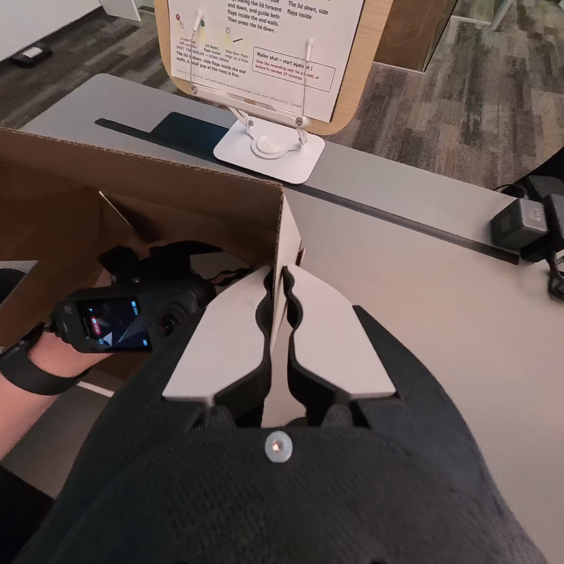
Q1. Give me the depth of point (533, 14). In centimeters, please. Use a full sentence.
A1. The estimated depth of point (533, 14) from the camera is 264.5 cm.

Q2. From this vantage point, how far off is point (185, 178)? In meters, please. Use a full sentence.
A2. From the viewpoint of this photo, point (185, 178) is 0.160 m away.

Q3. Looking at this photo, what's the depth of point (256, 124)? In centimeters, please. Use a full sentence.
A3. The z-distance from the camera to point (256, 124) is 57.3 cm.

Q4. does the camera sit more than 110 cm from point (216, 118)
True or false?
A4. False.

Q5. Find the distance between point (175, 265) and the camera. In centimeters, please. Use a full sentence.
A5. Seen from the camera, point (175, 265) lies at a depth of 21.1 cm.

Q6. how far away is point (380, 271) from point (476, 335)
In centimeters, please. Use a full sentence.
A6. As the crow flies, point (476, 335) to point (380, 271) is 17.7 cm.

